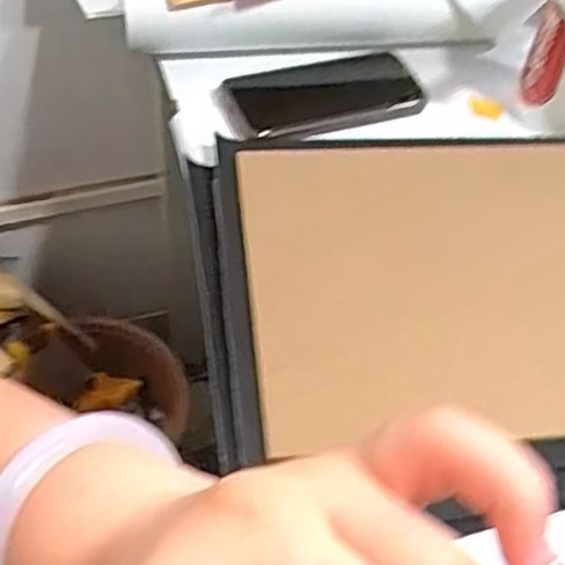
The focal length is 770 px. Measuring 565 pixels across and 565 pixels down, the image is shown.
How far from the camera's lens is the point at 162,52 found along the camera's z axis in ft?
2.171

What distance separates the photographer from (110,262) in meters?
1.100

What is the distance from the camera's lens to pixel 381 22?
668 mm

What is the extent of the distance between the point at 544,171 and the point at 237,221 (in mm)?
229

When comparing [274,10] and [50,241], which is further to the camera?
[50,241]

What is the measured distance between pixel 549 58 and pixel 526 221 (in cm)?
14.4

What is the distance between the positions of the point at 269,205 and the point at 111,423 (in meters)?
0.321

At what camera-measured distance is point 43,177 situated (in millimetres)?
970

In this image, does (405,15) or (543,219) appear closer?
(543,219)

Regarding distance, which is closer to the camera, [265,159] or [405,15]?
[265,159]

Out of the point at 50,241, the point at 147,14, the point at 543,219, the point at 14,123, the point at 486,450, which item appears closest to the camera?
the point at 486,450

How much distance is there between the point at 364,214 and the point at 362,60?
18.5 centimetres

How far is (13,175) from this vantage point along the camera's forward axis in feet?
3.132

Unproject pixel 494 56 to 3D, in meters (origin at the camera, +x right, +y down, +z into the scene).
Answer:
(0.202, -0.216, 0.729)

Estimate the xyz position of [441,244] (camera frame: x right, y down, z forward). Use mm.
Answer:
(116, -28, 561)

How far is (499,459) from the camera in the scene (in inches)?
6.26

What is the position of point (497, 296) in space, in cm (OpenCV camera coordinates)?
(15.4, 1.0, 55.2)

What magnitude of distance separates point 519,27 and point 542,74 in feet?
0.335

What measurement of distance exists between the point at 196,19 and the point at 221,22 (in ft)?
0.074

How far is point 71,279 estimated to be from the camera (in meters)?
1.105

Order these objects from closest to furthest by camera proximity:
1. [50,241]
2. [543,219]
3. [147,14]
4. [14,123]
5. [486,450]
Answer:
[486,450], [543,219], [147,14], [14,123], [50,241]

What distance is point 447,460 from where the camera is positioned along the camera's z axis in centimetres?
16.5

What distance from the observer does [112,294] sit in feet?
3.739
